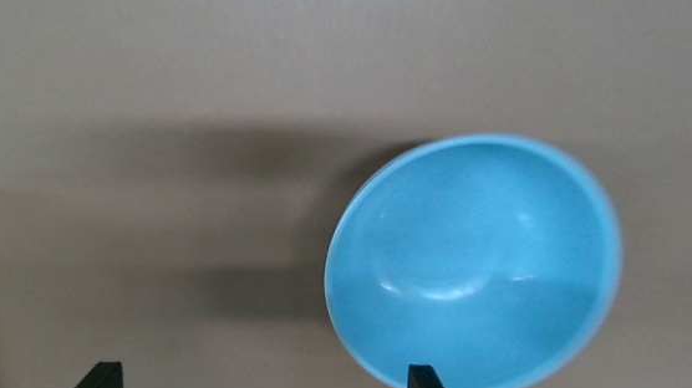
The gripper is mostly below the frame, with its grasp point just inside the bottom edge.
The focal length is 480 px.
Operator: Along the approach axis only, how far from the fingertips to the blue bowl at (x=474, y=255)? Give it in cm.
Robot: The blue bowl at (x=474, y=255) is 10.0 cm ahead.
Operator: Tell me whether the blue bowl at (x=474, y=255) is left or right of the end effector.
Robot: Easy: right.
